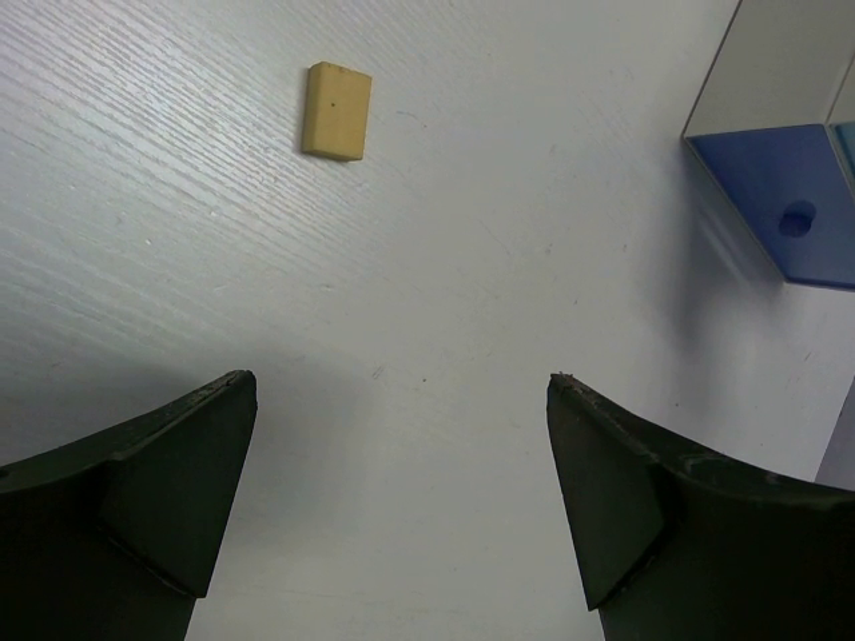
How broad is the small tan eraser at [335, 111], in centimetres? ~2.5cm
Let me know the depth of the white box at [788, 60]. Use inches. ~12.2in
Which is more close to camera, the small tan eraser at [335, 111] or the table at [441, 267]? the small tan eraser
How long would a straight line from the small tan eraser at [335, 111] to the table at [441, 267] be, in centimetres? ~8.9cm
